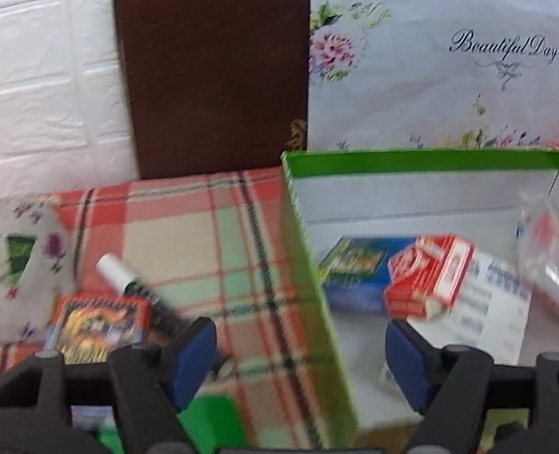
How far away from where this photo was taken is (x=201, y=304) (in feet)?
0.950

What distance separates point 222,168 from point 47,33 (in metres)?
0.215

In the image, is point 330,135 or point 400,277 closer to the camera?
point 400,277

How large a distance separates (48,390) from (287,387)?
0.183m

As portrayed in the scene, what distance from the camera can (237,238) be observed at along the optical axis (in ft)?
1.130

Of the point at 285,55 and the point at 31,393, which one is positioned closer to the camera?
the point at 31,393

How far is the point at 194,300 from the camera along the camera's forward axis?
29.2 cm

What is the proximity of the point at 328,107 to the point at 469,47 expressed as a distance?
164mm

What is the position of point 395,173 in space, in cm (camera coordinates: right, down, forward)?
(8.9, -4.1, 32.9)

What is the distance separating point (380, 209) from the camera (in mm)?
346

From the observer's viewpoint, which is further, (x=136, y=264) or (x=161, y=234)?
(x=161, y=234)

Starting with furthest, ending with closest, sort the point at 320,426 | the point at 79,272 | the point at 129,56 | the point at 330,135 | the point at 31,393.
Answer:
the point at 330,135
the point at 129,56
the point at 79,272
the point at 320,426
the point at 31,393

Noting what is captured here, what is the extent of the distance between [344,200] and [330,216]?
1.7 cm

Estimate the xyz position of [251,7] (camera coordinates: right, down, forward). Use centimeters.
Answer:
(-2.5, -18.3, 33.7)

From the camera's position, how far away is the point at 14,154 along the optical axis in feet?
1.239

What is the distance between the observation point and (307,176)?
1.042 ft

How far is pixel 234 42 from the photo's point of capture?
353 millimetres

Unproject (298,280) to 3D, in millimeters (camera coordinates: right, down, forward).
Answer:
(12, 34, 277)

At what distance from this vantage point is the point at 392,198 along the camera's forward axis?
34.2cm

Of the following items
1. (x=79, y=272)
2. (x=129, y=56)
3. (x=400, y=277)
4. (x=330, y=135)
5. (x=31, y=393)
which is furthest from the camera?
(x=330, y=135)

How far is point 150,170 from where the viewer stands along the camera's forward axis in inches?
16.19

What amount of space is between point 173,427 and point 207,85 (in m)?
0.347

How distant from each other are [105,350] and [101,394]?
14.6 cm
